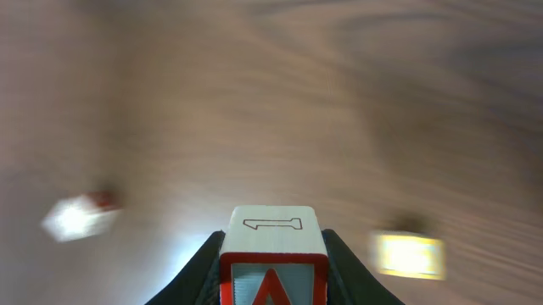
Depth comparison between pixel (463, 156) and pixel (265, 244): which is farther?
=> pixel (463, 156)
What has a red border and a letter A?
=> A toy letter block
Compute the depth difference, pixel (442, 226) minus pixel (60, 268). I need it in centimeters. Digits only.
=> -4.9
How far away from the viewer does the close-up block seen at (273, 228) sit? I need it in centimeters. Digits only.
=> 8.6
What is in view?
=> A block held in black gripper fingers, with two blurry small objects on a brown wooden surface behind it.
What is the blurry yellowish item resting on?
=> The blurry yellowish item is on the brown wooden surface.
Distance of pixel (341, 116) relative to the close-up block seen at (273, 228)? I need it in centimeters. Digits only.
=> 19.8
